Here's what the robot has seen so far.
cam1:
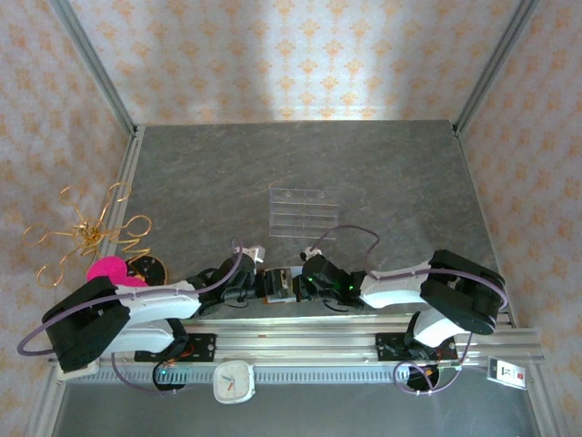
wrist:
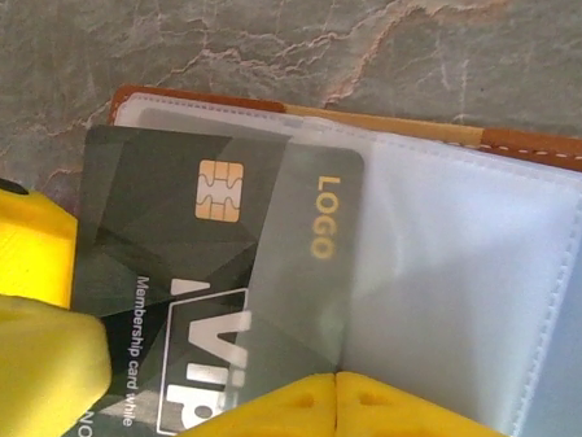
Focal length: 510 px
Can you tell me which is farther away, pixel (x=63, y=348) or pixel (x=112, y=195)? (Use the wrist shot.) pixel (x=112, y=195)
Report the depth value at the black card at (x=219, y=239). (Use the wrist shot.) around 9.7cm
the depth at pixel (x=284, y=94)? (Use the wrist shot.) around 11.6cm
